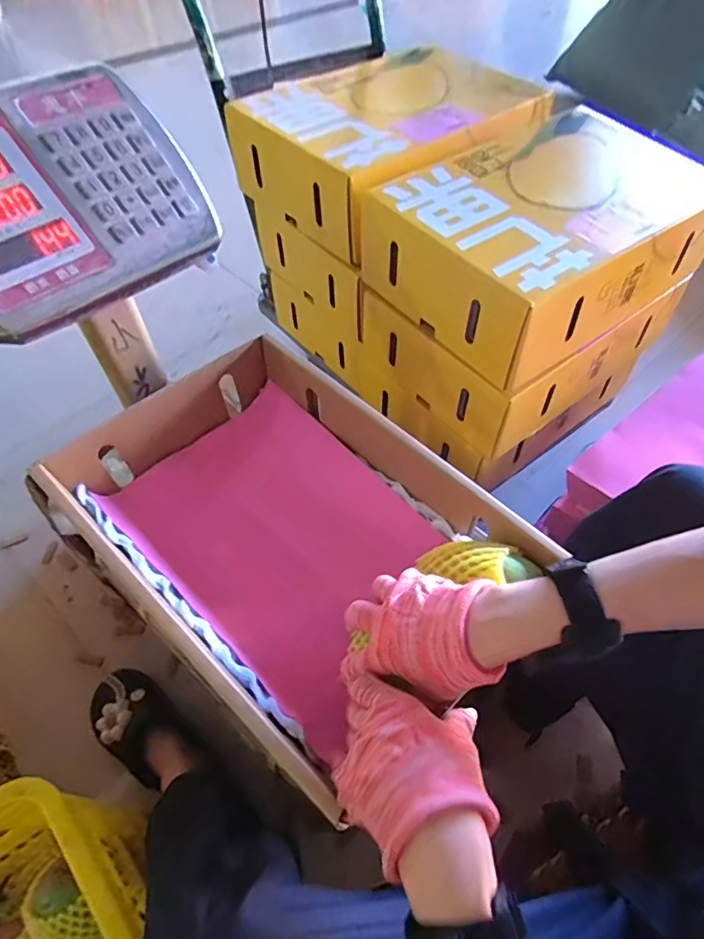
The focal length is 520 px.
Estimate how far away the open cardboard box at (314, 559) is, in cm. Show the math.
Opposite edges: (26, 476), (339, 728)
Actual span: about 38.4 cm
Apparent span = sqrt((339 - 26)^2 + (728 - 476)^2) = 402 px
Depth = focal length * actual span / apparent span = 520 * 38.4 / 402 = 49.7 cm
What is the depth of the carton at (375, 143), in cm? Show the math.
Opposite edges: (226, 118), (550, 96)
Actual span: about 49.6 cm
Apparent span = sqrt((550 - 226)^2 + (118 - 96)^2) = 325 px
Depth = focal length * actual span / apparent span = 520 * 49.6 / 325 = 79.4 cm
